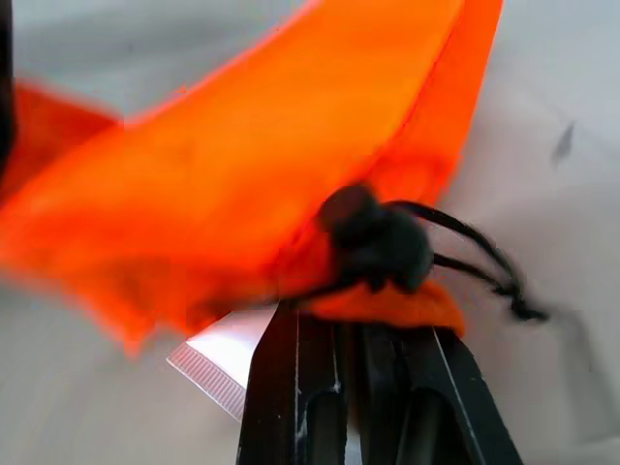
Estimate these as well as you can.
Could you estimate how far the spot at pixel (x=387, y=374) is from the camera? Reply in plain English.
About 6.1 centimeters from the camera.
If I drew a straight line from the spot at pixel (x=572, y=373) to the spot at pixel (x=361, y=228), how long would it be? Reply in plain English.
Looks like 10.2 centimeters.
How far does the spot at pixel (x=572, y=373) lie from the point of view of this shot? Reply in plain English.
I'd say 11.9 centimeters.
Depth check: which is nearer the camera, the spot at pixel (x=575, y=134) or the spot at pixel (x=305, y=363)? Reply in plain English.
It's the spot at pixel (x=305, y=363).
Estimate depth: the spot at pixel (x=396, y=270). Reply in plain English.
The camera is 6.6 centimeters from the spot at pixel (x=396, y=270).
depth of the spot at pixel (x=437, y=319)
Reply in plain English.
Approximately 6.6 centimeters.
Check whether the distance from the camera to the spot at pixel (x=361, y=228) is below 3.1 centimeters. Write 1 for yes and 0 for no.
0
